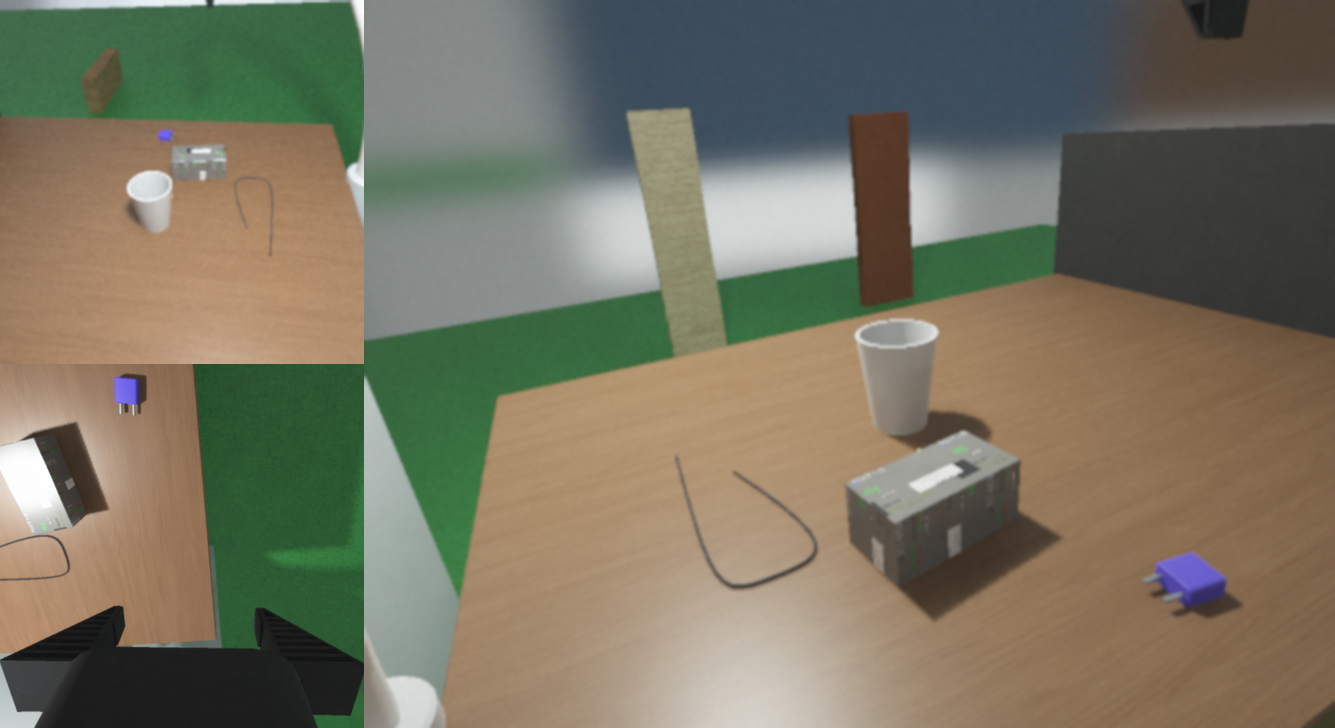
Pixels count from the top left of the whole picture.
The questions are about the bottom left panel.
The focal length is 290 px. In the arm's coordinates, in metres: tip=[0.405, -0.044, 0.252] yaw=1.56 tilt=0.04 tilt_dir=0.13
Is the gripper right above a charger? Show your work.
Charger: pixel (127, 392)
Spot straight below the gripper: (198, 480)
Gap right in the picture ≈ -0.100 m
Gap up in the picture ≈ 0.126 m
Picture right, in the arm's axes = (cos(yaw), sin(yaw)) = (cos(1.56), sin(1.56)) = (0.011, 1.000)
Picture up, in the arm's axes = (-sin(yaw), cos(yaw)) = (-1.000, 0.011)
Move = gap right × picture right + gap up × picture up = -0.100 × (0.011, 1.000) + 0.126 × (-1.000, 0.011) = (-0.127, -0.099) m
New position = tip + move = (0.405, -0.044) + (-0.127, -0.099) = (0.278, -0.143) m
Distance to move = √((-0.127)² + (-0.099)²) = 0.161 m
Lined up (within 0.02 m)? 0.161 ≥ 0.02, so no
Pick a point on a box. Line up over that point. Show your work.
Box: pixel (40, 483)
Spot straight below the gripper: (198, 480)
Gap right in the picture ≈ -0.227 m
Gap up in the picture ≈ 0.006 m
Picture right, in the arm's axes = (cos(yaw), sin(yaw)) = (cos(1.56), sin(1.56)) = (0.011, 1.000)
Picture up, in the arm's axes = (-sin(yaw), cos(yaw)) = (-1.000, 0.011)
Move = gap right × picture right + gap up × picture up = -0.227 × (0.011, 1.000) + 0.006 × (-1.000, 0.011) = (-0.008, -0.227) m
New position = tip + move = (0.405, -0.044) + (-0.008, -0.227) = (0.397, -0.271) m
Distance to move = √((-0.008)² + (-0.227)²) = 0.227 m
Already lined up (within 0.02 m)? 0.227 ≥ 0.02, so no
